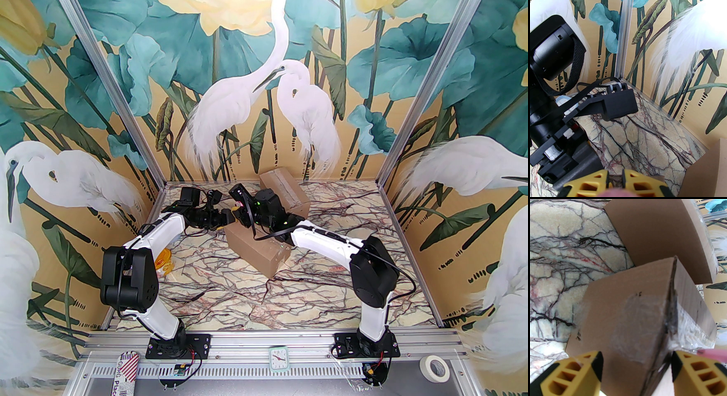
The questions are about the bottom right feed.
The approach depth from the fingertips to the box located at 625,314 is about 3.2 cm.
